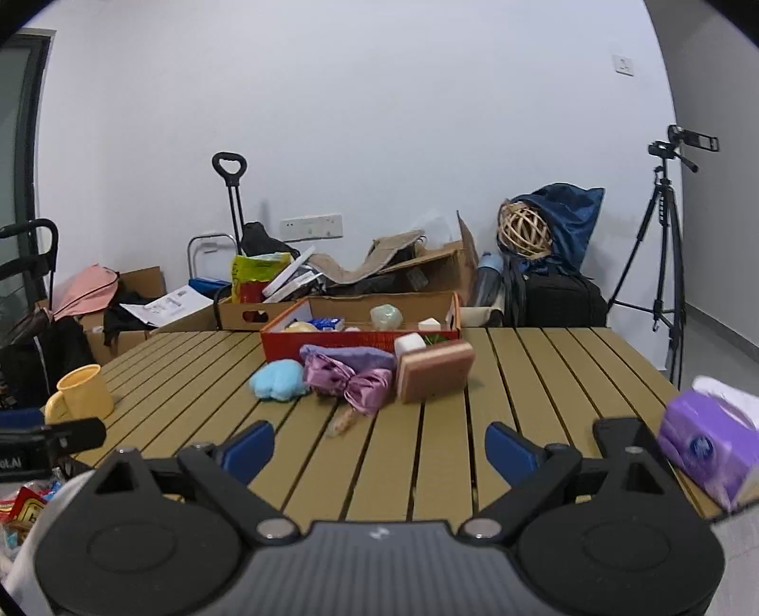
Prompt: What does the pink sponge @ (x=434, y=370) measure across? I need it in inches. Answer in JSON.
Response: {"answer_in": 4.0}

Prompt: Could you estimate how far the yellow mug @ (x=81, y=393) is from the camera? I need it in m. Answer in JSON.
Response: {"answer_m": 0.399}

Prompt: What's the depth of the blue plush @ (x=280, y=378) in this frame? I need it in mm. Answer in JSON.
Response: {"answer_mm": 480}

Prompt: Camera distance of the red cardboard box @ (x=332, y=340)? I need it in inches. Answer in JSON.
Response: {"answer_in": 21.2}

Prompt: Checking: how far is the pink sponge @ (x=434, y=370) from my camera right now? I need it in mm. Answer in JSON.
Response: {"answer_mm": 430}

